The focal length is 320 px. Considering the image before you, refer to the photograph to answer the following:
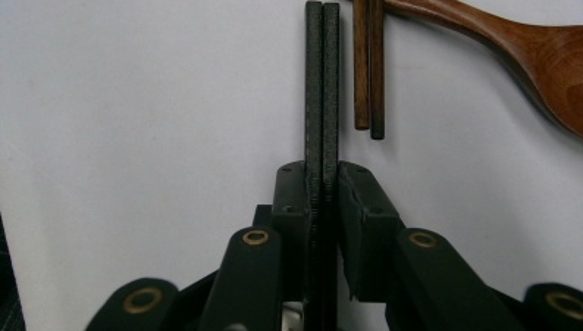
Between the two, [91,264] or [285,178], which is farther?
[91,264]

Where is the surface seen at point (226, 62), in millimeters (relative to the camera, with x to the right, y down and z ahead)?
(-24, -39, 119)

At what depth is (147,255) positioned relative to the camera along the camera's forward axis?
0.109 meters

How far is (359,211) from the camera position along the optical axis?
7.1 centimetres

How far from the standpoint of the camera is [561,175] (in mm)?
107

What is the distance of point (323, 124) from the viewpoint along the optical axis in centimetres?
9.3

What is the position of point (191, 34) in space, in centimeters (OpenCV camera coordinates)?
(-3.8, -5.0, 12.2)

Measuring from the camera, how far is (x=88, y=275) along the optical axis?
0.109m

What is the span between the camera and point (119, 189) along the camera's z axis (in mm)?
113

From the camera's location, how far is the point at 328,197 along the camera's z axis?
8.9 centimetres

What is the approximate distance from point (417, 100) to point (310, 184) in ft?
0.178

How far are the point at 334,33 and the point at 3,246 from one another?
22.0 centimetres

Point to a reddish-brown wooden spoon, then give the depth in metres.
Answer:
[507,46], 0.104 metres

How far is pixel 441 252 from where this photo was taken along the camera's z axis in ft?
0.206

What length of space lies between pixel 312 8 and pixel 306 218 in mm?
65

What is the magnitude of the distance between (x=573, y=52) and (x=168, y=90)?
0.137 metres

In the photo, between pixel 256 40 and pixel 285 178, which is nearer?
pixel 285 178

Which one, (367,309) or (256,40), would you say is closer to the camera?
(367,309)
